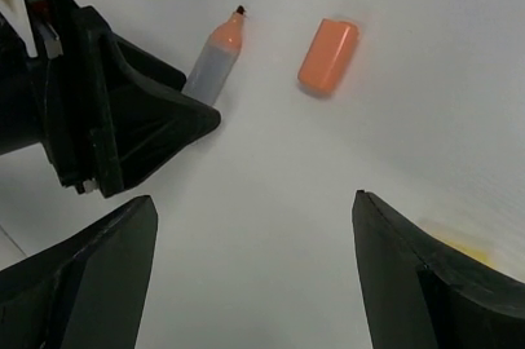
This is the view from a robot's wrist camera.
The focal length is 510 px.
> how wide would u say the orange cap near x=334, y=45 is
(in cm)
2.4cm
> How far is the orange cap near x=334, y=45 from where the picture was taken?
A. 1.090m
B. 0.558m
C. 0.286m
C. 0.286m
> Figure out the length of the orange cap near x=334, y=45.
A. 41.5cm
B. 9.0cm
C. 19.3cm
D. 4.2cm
D. 4.2cm
